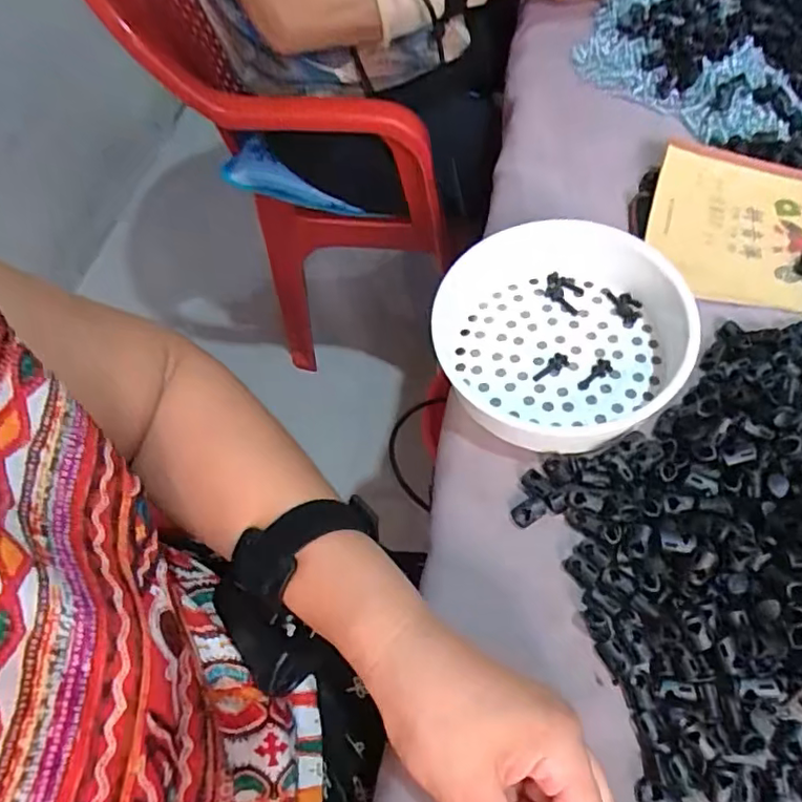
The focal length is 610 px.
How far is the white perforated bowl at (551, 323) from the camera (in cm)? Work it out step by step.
Edges: (431, 336), (701, 336)
Real size ≈ 18.1 cm
Size in pixels = 701 − 431 = 270 px
Distance from the camera = focal length × real size ÷ size in pixels = 610 × 18.1 ÷ 270 = 40.9 cm
